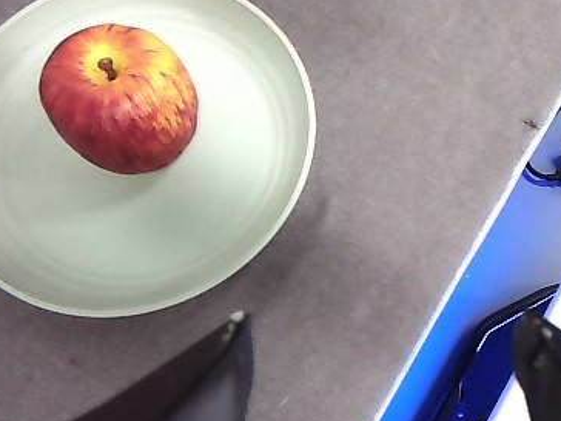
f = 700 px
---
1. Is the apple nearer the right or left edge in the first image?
Left.
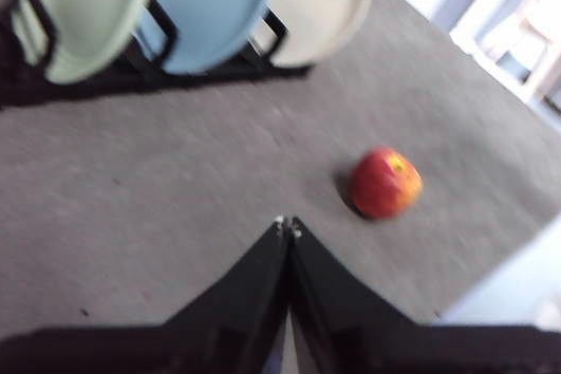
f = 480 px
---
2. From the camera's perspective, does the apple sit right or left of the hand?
Right.
